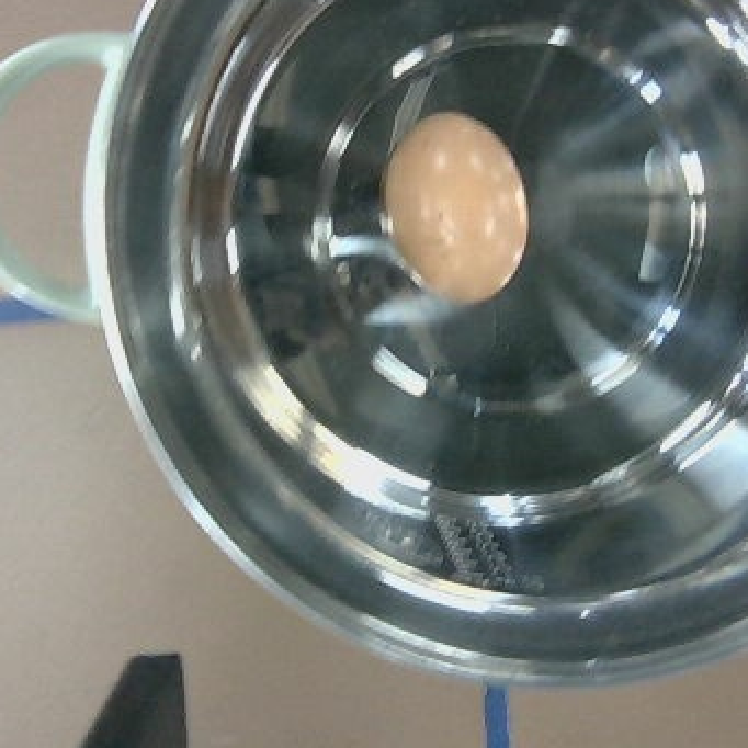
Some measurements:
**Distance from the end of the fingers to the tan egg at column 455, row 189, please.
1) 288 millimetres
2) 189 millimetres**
2

